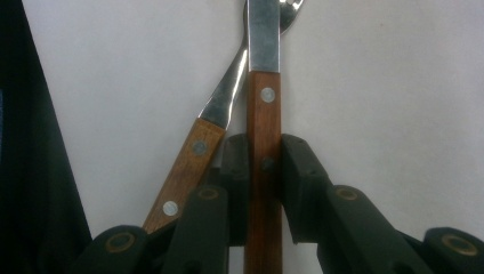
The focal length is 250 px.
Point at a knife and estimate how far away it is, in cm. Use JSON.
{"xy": [264, 236], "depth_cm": 8.3}
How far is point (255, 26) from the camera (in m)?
0.090
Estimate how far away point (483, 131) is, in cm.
11.3
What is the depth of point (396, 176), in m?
0.112
